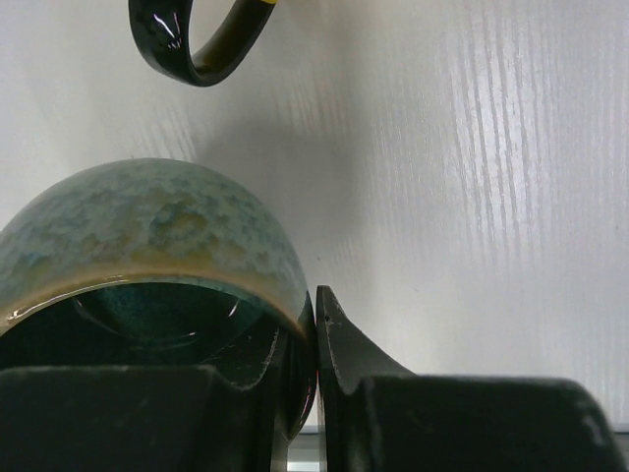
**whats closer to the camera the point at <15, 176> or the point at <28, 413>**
The point at <28, 413>

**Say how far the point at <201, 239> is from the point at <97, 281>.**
2.4 centimeters

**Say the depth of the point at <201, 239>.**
9.3 centimeters

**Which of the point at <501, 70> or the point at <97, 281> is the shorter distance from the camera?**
The point at <97, 281>

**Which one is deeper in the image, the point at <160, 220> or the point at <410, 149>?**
The point at <410, 149>

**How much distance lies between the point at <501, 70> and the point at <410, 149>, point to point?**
4.4 centimeters

